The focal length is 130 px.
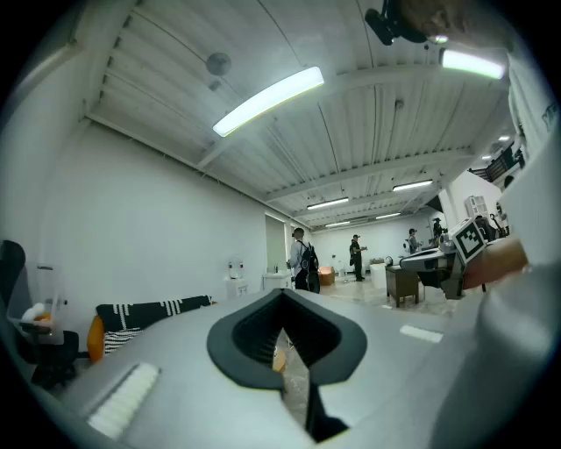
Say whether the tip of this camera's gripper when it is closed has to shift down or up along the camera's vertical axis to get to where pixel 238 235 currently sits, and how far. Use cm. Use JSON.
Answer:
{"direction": "down", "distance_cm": 16.1}

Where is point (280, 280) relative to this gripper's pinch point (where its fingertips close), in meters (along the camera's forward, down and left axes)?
(2.803, 1.214, 0.035)

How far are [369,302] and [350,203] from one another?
9.875 ft

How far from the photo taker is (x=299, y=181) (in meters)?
2.962

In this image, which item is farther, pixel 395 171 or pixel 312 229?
pixel 312 229

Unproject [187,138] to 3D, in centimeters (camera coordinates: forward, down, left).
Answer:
(146.8, -125.8, 135.6)

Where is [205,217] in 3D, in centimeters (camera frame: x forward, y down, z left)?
(206.0, -12.3, 127.8)

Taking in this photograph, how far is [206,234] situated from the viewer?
2.025 m

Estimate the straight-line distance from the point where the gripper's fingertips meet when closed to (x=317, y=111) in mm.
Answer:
1968

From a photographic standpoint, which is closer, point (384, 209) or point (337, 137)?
point (337, 137)

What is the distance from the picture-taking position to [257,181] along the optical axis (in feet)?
9.238

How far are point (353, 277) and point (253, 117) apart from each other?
6.256 m

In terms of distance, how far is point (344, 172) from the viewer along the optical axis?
8.418 feet

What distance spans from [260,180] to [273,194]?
2.035 feet

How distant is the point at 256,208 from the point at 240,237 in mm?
997

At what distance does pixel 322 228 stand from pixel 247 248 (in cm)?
377.6

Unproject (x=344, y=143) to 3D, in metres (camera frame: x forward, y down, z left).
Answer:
(1.836, -1.332, -1.020)

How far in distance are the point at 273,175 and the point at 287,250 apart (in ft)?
9.332

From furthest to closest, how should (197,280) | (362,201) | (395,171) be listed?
(362,201) → (395,171) → (197,280)

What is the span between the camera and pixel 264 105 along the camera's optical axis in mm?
955

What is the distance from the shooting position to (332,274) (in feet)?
16.472

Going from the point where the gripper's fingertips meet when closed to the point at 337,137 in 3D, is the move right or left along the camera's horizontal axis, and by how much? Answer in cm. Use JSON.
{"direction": "right", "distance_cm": 84.8}

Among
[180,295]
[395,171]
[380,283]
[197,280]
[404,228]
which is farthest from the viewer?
[404,228]

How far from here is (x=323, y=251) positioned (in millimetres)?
5565

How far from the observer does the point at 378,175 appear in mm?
2684

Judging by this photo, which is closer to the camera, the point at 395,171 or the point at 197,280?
the point at 197,280

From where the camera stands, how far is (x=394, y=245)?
460.7 cm
